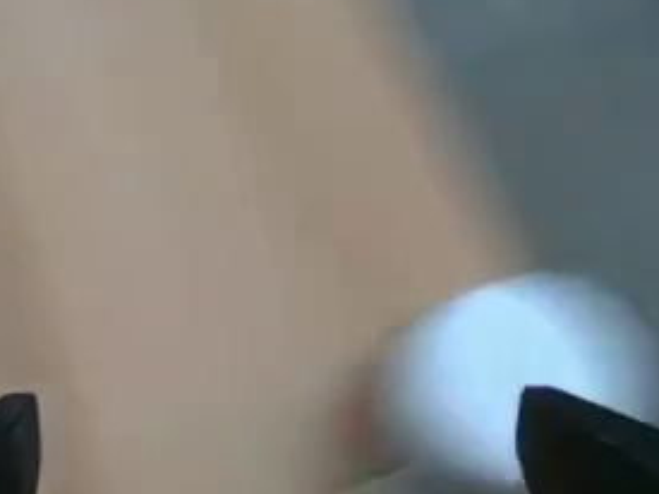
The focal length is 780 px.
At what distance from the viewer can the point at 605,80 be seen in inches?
56.45

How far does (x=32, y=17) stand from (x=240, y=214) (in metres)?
0.21

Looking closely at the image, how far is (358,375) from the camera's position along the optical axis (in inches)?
17.88

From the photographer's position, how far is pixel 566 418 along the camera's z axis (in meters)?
0.10

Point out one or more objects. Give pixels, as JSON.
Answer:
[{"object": "white cap", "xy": [518, 368]}]

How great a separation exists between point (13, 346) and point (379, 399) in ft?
0.70

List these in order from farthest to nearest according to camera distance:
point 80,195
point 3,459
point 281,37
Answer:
point 281,37, point 80,195, point 3,459

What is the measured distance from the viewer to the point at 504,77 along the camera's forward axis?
1.41 m

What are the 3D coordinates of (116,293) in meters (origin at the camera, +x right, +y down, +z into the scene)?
(-0.128, 0.028, 0.452)

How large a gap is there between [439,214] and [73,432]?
0.26 metres

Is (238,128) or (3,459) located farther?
(238,128)

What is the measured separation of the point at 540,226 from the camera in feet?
4.25

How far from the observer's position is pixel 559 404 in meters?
0.10

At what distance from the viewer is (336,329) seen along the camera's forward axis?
1.525ft

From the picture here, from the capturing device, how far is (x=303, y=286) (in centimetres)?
47.3

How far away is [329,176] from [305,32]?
4.45 inches

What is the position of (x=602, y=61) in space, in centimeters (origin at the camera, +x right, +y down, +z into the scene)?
(46.7, -32.1, 145.0)

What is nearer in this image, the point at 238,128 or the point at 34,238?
the point at 34,238
